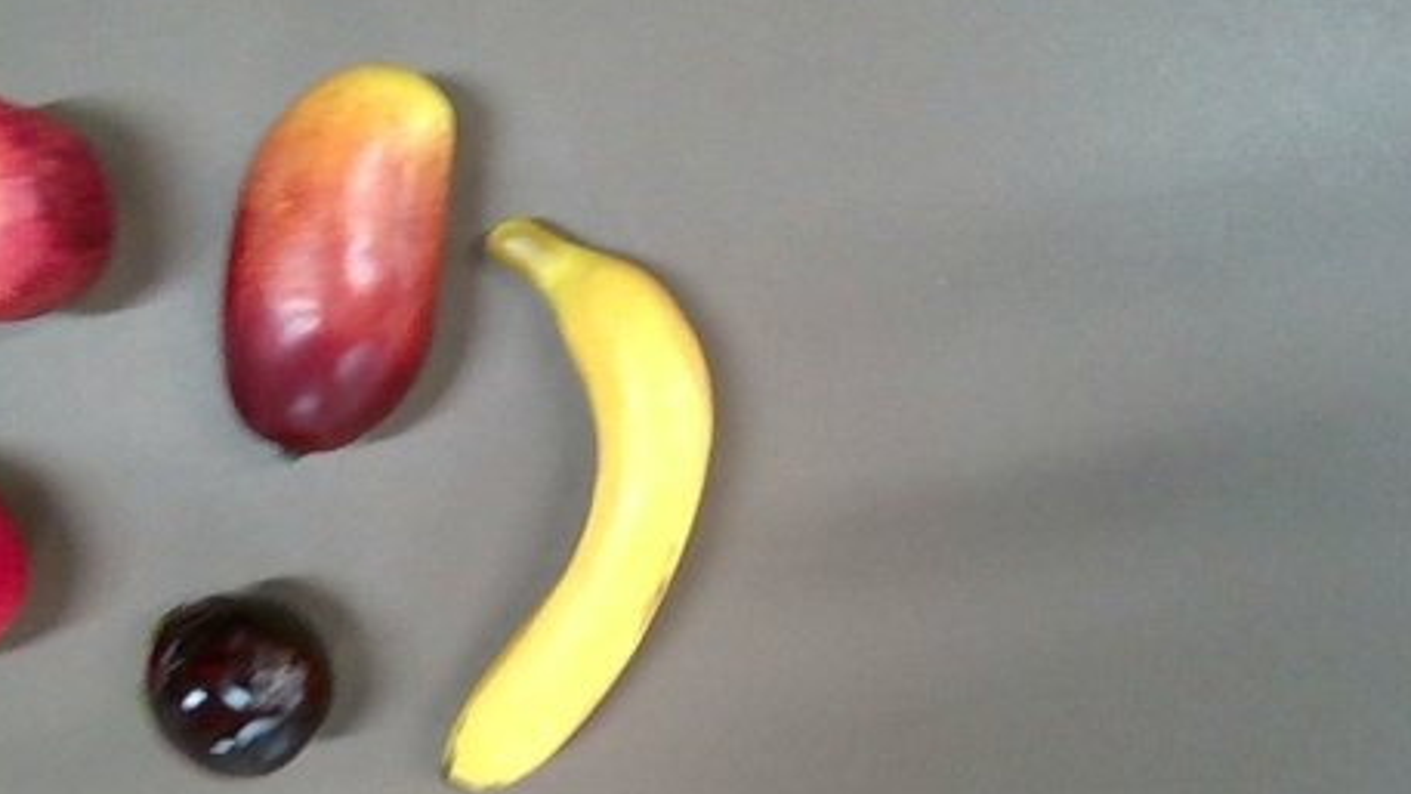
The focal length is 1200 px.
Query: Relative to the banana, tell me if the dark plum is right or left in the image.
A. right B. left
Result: B
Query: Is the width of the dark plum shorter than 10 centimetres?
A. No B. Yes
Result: B
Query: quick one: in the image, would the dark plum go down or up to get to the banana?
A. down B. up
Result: B
